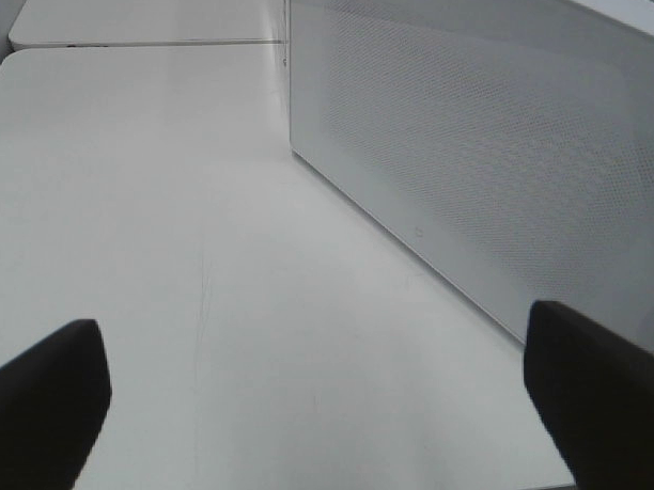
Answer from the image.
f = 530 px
Determine whether the surface at 121,159 is positioned farther from the camera than the surface at 515,236. Answer: yep
The surface at 290,264: less than 7.5 inches from camera? Answer: nope
How far are the surface at 515,236 and the surface at 42,356 from each other? Answer: ~12.2 inches
Find the distance between the surface at 130,300 and the camera. Answer: ~16.6 inches
